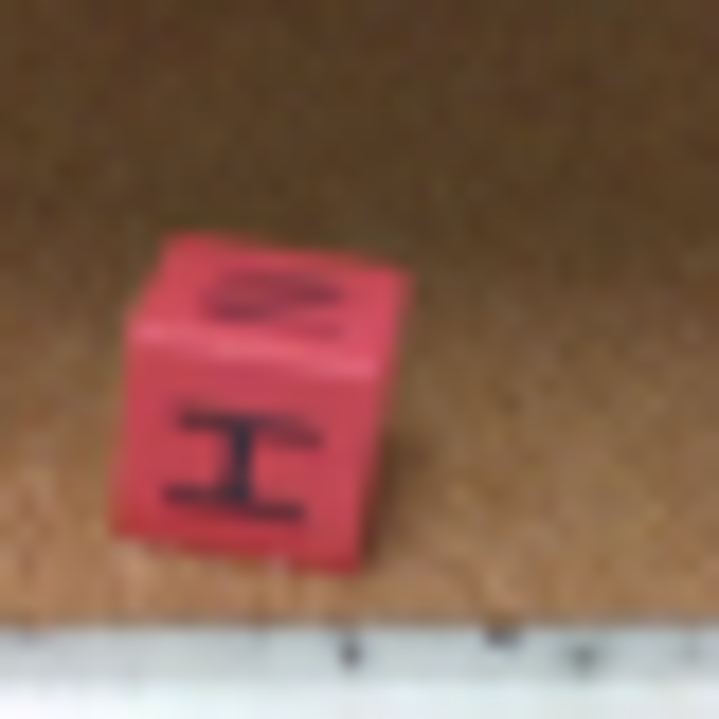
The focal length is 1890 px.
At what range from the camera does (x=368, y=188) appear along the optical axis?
0.390 m

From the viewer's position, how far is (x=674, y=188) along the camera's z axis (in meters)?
0.410

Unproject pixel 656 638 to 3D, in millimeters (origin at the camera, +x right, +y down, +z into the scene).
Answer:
(44, 41, 278)

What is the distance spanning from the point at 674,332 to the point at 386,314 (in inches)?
3.87

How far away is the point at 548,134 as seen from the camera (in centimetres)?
42.7

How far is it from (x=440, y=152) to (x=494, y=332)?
0.080 meters

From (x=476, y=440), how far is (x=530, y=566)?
1.34 inches

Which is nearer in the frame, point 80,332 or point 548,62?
point 80,332

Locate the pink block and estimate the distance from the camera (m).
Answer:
(260,386), 0.258 m

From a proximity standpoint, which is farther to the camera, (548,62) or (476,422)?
(548,62)

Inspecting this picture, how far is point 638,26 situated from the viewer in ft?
1.623

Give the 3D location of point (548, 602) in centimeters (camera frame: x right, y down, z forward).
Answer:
(2.8, 3.6, 27.4)

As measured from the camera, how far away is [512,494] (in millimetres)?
297

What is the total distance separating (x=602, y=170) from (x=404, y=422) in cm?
12.3

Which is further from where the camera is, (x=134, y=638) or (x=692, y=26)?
(x=692, y=26)

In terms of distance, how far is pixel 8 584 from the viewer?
26.3cm

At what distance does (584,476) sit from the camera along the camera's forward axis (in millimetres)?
304

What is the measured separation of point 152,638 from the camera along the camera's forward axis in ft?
0.863
